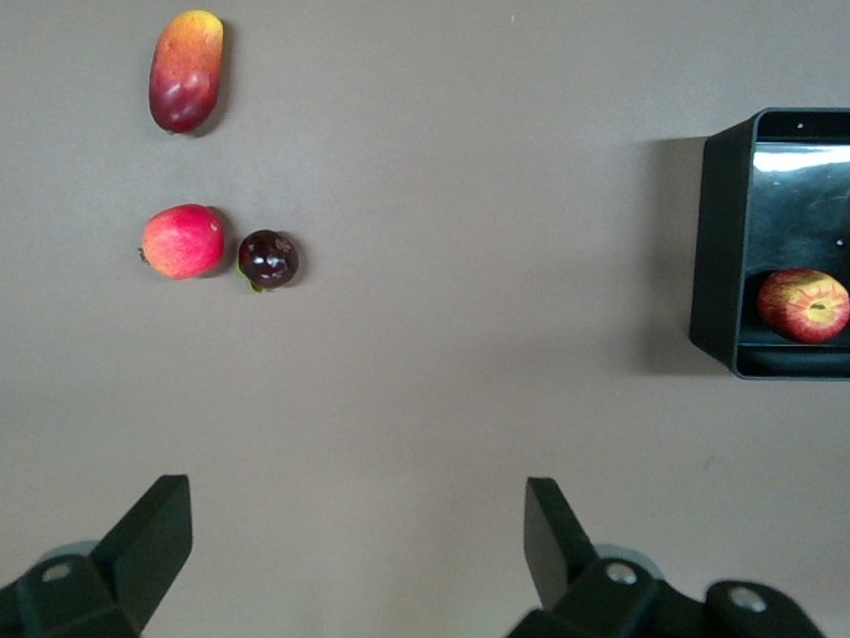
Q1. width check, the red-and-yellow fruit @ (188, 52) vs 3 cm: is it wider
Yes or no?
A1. yes

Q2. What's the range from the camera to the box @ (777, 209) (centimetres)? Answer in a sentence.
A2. The box @ (777, 209) is at a depth of 59.6 cm.

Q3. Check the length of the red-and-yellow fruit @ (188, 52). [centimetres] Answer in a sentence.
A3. In the real world, the longest dimension of the red-and-yellow fruit @ (188, 52) is about 11.6 cm.

